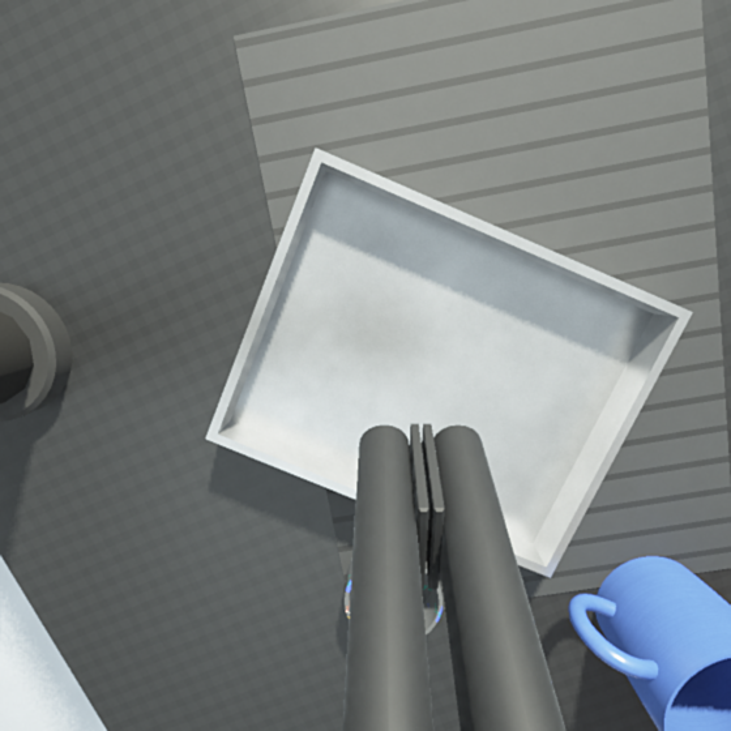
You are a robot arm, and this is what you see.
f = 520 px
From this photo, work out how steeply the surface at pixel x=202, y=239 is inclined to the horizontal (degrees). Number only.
0

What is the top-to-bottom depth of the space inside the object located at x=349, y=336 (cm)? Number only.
2.9

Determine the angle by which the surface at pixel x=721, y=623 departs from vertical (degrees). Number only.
1

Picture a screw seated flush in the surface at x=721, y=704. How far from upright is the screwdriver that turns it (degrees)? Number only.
89

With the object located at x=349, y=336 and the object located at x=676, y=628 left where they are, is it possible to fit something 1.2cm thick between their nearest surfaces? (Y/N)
Y.

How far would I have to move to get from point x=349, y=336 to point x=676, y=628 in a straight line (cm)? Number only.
25.7

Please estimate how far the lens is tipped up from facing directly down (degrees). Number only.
10

